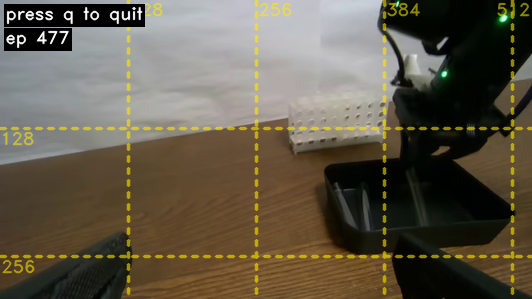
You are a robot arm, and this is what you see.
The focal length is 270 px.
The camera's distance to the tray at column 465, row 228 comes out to 292 millimetres.
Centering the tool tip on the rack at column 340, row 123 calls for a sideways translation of 134 millimetres right.
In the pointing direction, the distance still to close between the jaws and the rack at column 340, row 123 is 398 millimetres.
